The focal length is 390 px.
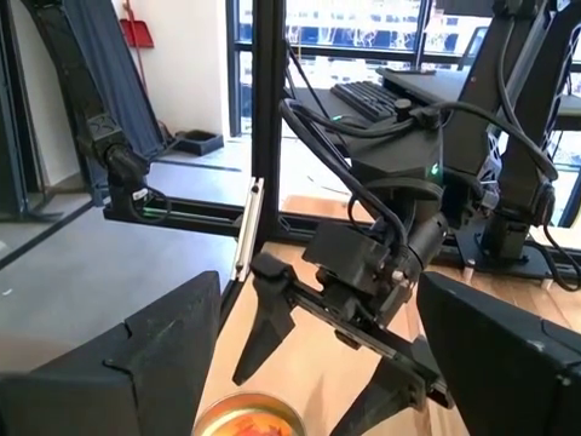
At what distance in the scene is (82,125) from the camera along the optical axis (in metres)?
0.552

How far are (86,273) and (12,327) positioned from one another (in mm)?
406

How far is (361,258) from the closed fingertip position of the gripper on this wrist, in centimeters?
14.3

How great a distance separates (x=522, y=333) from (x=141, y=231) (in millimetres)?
2374

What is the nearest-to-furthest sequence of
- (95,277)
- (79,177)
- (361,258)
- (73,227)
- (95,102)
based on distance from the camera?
(361,258)
(95,102)
(95,277)
(73,227)
(79,177)

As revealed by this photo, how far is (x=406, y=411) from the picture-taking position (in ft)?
1.214

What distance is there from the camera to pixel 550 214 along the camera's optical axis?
0.518 meters

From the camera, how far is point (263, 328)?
1.006 feet

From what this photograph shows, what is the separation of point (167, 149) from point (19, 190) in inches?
51.90

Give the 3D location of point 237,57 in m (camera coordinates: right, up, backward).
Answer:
(-0.479, 1.457, -3.555)

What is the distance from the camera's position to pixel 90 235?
220.7 centimetres

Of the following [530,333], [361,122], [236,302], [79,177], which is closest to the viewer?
[530,333]

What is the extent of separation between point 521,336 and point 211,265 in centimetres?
199.6

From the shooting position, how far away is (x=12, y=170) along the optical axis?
2268 millimetres

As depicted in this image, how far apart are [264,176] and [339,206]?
0.704 ft

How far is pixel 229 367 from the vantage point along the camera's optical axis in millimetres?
406

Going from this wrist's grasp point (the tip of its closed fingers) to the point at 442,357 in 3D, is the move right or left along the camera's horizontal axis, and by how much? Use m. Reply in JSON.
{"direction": "right", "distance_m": 0.026}

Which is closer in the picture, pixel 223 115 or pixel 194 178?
pixel 194 178

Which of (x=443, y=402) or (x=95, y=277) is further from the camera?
(x=95, y=277)

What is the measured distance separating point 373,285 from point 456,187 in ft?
0.453

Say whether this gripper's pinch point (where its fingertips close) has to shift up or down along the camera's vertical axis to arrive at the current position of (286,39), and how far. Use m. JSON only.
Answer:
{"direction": "up", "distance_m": 0.247}

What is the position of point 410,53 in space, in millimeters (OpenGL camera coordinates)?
(1032, 1409, -3359)

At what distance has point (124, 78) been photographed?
283.7 cm

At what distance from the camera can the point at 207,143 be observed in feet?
11.311

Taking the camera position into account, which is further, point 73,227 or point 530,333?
point 73,227

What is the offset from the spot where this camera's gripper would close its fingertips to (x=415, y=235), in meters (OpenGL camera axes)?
(0.086, 0.005, -0.192)

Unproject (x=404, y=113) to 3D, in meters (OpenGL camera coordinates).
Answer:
(0.088, 0.081, -0.303)
